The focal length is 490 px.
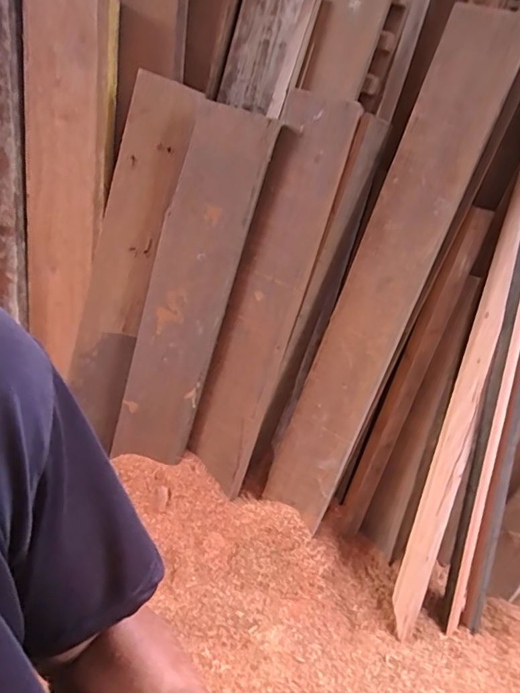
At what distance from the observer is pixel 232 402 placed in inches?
33.66

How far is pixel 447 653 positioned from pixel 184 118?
953 mm

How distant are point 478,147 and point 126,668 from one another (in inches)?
27.64

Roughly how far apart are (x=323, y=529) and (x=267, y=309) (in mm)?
418

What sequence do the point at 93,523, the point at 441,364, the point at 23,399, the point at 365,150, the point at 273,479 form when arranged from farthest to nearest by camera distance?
the point at 273,479 > the point at 441,364 > the point at 365,150 > the point at 93,523 > the point at 23,399

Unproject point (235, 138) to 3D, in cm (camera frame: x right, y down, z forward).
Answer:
(-3.7, -31.5, 74.4)

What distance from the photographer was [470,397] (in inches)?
29.49

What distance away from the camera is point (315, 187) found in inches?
29.45

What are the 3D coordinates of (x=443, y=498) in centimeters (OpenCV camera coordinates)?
(29.5, 24.4, 79.2)

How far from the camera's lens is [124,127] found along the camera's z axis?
2.530ft

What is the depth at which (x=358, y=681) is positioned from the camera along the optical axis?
0.712 m

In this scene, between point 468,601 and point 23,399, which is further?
point 468,601

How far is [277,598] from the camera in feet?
2.641

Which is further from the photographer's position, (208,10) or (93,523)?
(208,10)

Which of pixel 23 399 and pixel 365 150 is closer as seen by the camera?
pixel 23 399

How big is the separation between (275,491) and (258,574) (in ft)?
0.458

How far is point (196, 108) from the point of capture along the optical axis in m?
0.755

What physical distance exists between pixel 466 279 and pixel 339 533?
512 mm

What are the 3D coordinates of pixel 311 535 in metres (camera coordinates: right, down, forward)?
(0.091, 0.331, 0.861)

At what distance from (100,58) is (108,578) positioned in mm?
742

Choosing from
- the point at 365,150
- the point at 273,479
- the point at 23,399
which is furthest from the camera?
the point at 273,479

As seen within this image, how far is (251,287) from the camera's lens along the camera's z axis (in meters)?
0.808

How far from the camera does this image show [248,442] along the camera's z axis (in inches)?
33.63
